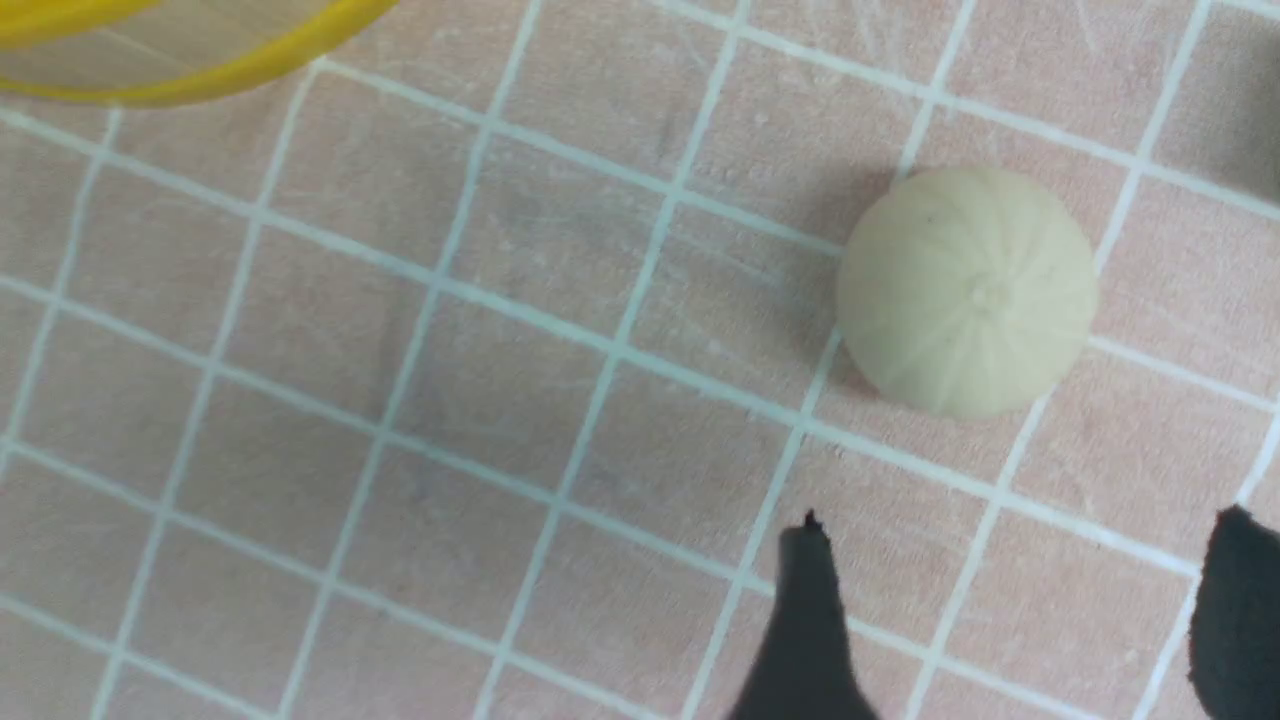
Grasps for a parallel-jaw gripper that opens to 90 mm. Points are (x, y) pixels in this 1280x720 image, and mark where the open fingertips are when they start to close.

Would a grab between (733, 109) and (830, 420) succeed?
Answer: No

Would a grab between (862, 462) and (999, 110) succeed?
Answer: Yes

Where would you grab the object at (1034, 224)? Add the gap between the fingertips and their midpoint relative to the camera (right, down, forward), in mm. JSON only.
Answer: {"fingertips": [[904, 136], [1001, 456]], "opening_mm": 75, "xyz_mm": [66, -18, 204]}

